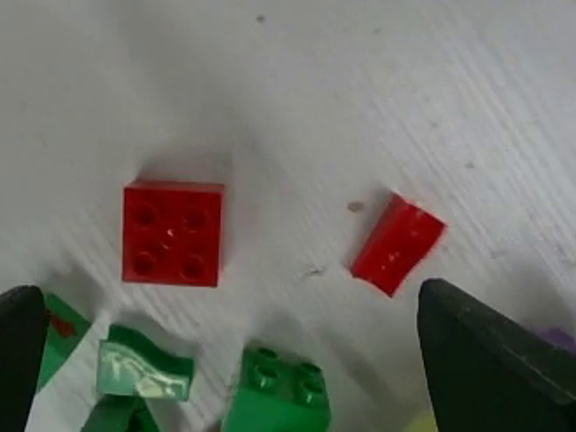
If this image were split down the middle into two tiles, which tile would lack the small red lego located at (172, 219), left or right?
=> right
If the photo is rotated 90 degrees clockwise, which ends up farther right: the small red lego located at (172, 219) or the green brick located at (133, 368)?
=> the small red lego
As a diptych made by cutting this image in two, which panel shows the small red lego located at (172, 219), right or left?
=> left
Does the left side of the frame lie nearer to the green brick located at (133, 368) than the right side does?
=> yes
